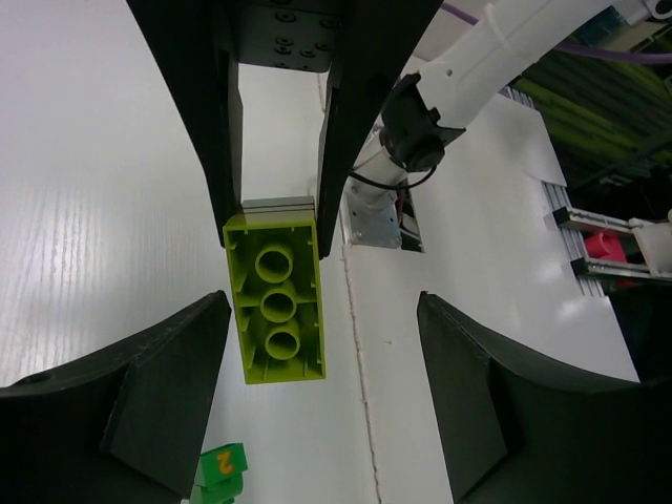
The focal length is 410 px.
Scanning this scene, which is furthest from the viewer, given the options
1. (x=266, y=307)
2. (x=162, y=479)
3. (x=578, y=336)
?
(x=578, y=336)

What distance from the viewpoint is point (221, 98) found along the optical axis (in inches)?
5.03

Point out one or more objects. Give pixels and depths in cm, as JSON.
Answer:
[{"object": "lime brick", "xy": [275, 305], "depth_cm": 15.7}]

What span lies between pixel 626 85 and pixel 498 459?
223.91 inches

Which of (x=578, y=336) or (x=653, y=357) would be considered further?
(x=653, y=357)

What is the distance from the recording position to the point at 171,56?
11.4 cm

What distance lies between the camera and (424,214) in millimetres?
599

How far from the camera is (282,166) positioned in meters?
0.500

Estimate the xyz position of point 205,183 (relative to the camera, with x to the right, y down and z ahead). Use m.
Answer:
(-0.142, -0.073, 0.434)

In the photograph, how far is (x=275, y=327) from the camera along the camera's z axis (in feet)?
0.513

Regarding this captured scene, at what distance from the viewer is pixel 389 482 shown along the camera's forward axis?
1.348ft

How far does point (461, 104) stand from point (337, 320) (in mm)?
257

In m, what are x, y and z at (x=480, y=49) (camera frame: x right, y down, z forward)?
(0.125, -0.180, 0.362)

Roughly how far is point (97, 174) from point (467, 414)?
1.301 feet

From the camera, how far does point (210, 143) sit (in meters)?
0.137

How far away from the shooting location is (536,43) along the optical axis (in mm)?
341

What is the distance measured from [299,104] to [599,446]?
55.8 cm
